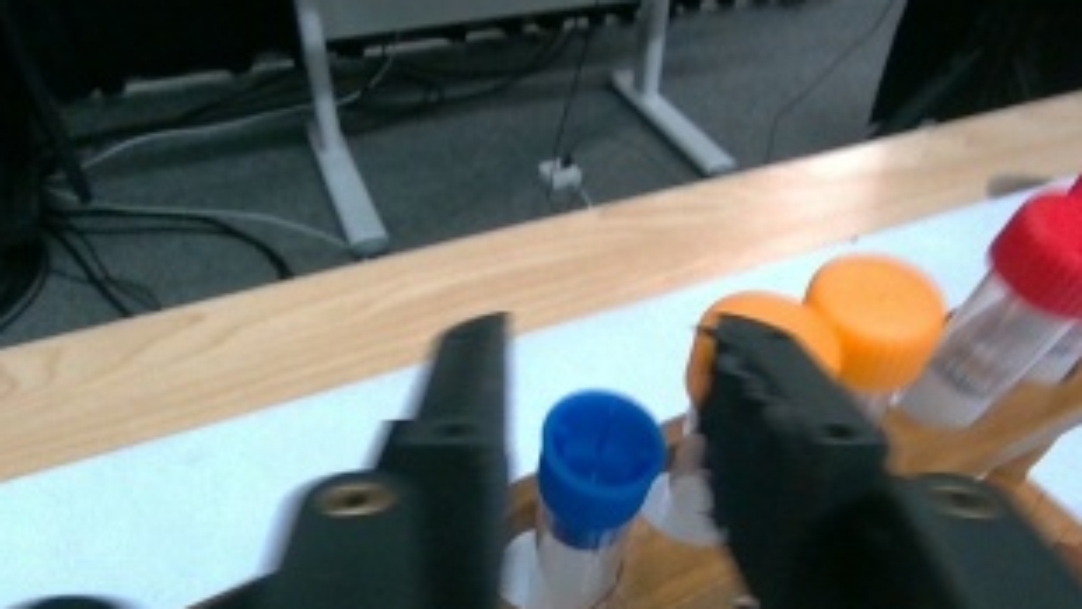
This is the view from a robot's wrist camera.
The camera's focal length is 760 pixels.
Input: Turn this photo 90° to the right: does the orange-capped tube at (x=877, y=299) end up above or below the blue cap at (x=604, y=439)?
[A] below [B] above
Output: A
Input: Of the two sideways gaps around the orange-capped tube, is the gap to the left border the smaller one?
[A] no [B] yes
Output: A
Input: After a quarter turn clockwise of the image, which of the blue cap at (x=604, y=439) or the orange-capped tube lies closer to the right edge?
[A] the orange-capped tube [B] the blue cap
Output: A
